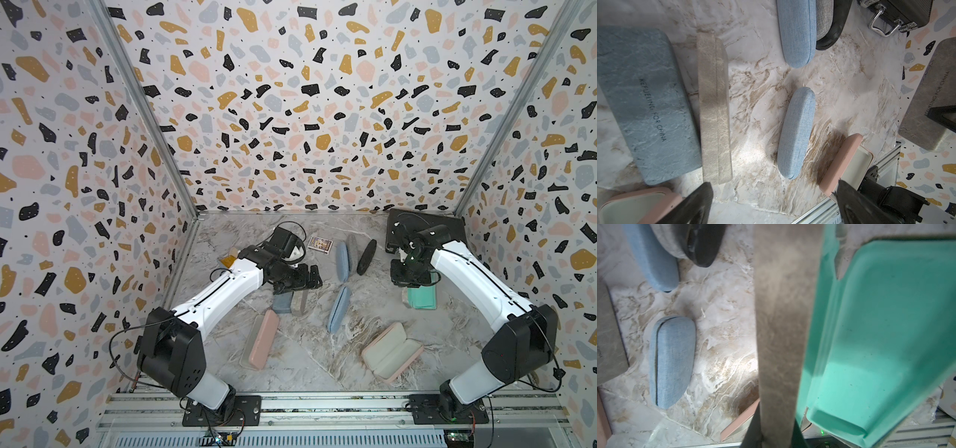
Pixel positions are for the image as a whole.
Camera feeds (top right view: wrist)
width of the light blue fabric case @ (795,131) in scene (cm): 5
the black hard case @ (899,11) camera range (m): 0.32
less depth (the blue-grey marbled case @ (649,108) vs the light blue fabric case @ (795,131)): blue-grey marbled case
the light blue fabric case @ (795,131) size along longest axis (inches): 6
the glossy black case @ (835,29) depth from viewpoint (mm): 209
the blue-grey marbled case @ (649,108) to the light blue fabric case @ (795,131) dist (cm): 19
